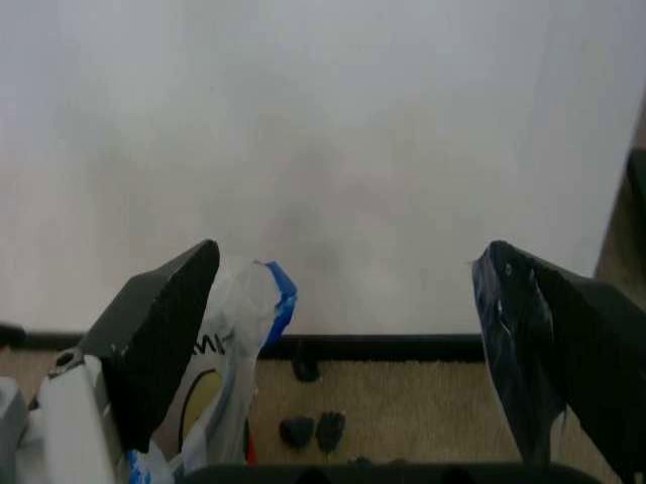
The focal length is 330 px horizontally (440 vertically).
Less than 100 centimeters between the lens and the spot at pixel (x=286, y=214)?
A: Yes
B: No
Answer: A
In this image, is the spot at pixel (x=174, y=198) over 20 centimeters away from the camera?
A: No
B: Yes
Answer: B
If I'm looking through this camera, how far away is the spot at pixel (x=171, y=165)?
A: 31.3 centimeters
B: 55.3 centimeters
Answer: B
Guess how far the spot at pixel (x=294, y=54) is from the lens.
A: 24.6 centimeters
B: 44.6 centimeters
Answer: B
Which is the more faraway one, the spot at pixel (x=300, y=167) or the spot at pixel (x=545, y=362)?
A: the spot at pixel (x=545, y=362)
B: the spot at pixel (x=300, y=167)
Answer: B
